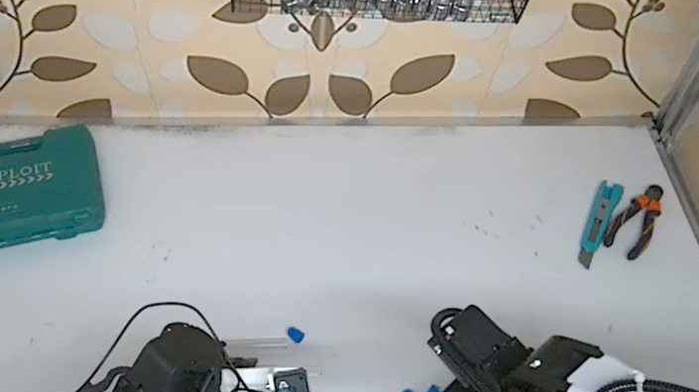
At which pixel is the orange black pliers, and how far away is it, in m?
(648, 206), 1.105 m
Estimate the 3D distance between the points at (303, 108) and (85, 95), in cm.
37.0
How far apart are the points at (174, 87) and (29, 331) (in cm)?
46.0
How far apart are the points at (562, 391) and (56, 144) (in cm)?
84.6
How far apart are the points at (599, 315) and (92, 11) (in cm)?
84.5
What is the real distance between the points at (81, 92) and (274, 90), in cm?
32.3
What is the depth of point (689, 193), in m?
1.194
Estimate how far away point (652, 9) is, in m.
1.092
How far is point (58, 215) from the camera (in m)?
1.046
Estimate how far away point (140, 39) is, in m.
1.137
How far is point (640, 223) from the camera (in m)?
1.090
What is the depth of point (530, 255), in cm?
106.1
